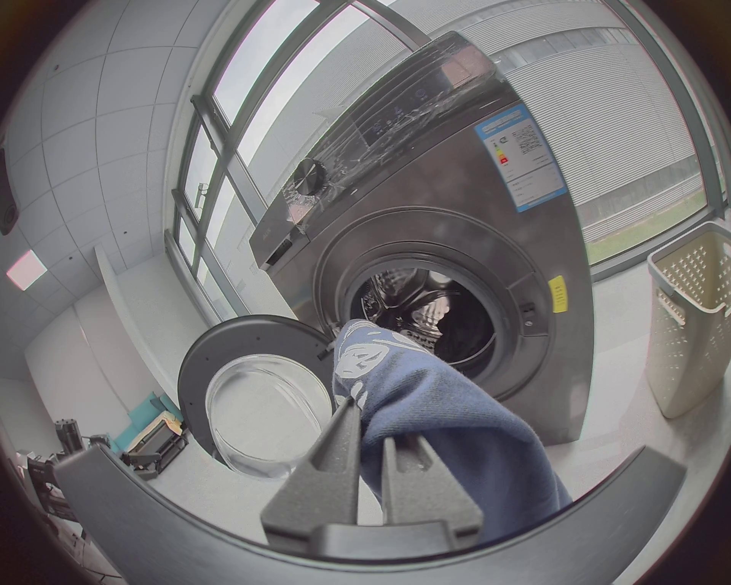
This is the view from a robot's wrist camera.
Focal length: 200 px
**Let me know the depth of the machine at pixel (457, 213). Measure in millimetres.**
Looking through the camera, the machine at pixel (457, 213) is about 222 mm away.

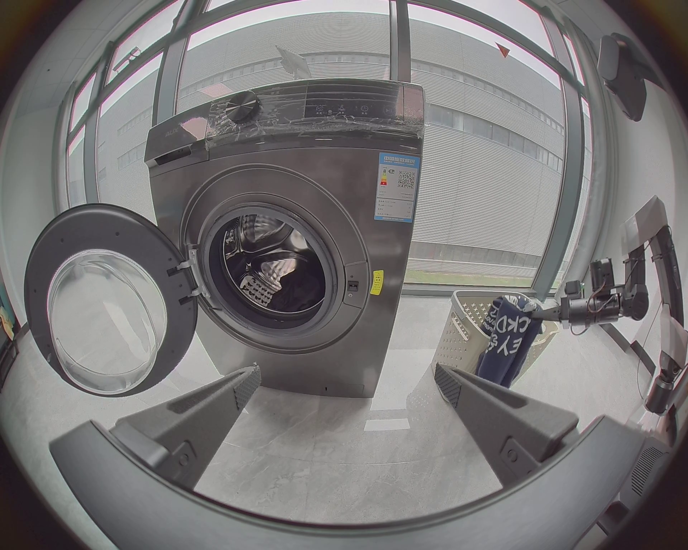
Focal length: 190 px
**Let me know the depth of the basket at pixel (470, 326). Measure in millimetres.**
Looking through the camera, the basket at pixel (470, 326) is about 446 mm away.

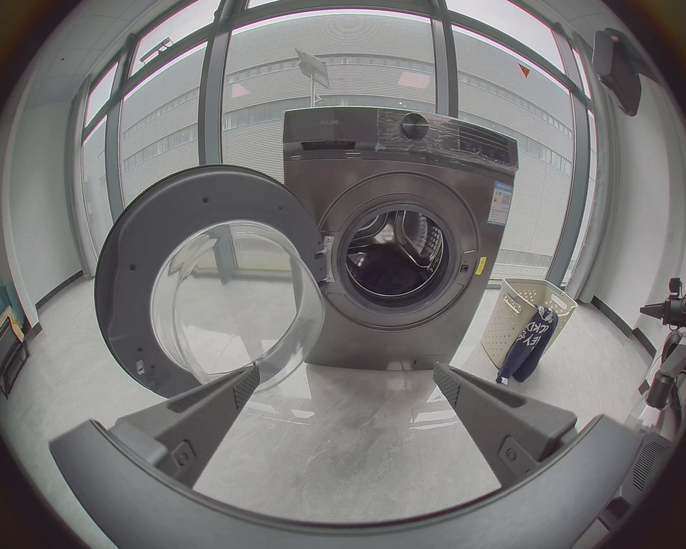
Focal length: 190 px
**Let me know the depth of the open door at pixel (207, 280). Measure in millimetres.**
Looking through the camera, the open door at pixel (207, 280) is about 234 mm away.

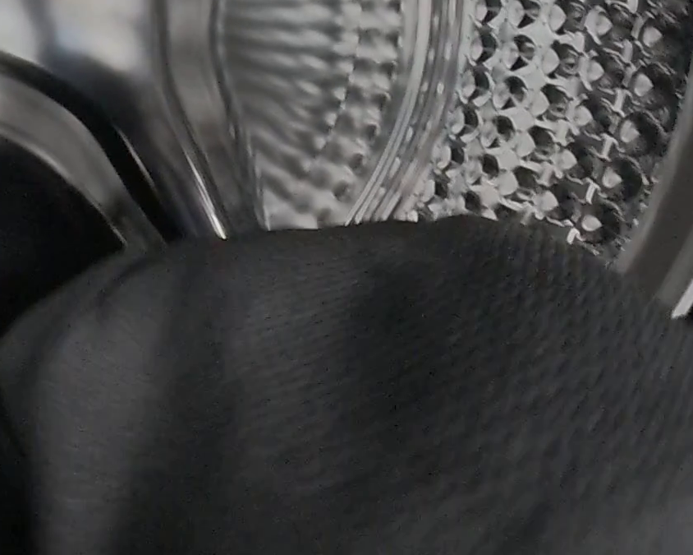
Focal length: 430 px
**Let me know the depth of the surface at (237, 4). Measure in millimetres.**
Looking through the camera, the surface at (237, 4) is about 201 mm away.

